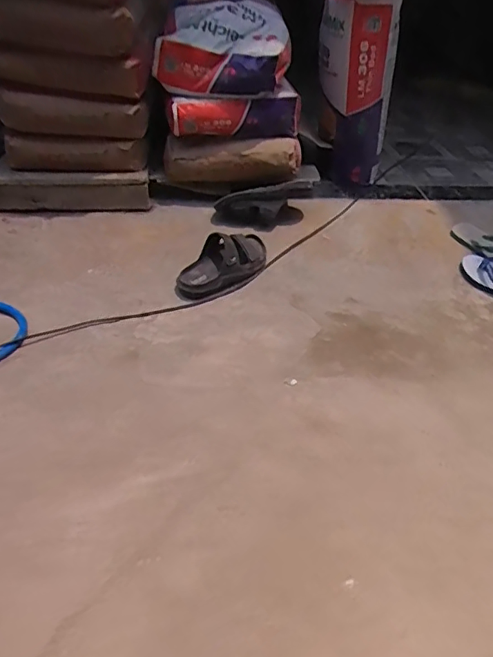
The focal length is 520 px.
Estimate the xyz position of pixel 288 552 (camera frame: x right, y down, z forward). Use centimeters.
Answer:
(6.0, 32.1, 74.0)

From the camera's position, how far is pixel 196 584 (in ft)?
2.34

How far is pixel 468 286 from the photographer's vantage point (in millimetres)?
1401

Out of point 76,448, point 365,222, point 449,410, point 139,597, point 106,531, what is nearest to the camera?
point 139,597

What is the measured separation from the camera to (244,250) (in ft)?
4.54

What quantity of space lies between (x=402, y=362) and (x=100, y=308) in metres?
0.73

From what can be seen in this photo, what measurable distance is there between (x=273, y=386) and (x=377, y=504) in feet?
1.02

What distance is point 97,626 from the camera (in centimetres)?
66.6

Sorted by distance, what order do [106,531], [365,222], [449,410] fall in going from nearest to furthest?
[106,531], [449,410], [365,222]

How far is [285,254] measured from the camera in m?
1.46

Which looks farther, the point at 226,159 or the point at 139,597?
the point at 226,159

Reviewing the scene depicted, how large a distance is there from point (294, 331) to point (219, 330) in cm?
17.6

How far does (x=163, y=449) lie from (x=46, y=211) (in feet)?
3.23

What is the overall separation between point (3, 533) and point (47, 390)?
0.31 m

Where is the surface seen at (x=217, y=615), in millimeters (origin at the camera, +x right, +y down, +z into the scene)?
(-38, 377, 677)

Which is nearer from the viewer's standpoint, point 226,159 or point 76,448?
point 76,448

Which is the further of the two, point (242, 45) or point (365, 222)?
point (365, 222)

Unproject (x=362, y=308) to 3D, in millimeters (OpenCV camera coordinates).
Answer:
(292, -51, 1296)

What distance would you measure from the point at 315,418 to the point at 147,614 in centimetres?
43.8

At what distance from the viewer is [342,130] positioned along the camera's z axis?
1.69 meters

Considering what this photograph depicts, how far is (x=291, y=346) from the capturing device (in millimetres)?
1158

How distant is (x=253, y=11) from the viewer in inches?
56.36

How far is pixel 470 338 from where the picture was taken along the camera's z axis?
1209mm
